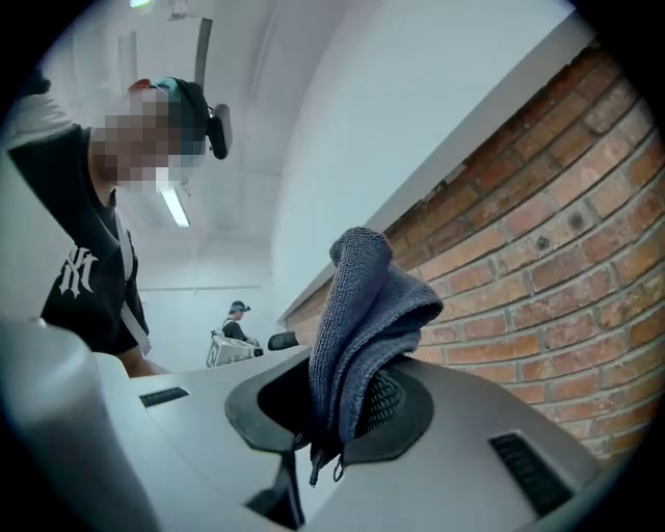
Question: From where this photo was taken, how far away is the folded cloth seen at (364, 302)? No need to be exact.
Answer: 8 cm

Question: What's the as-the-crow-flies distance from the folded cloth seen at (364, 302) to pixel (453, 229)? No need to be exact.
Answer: 40 cm

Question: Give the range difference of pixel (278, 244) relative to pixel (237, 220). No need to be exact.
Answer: -66 cm

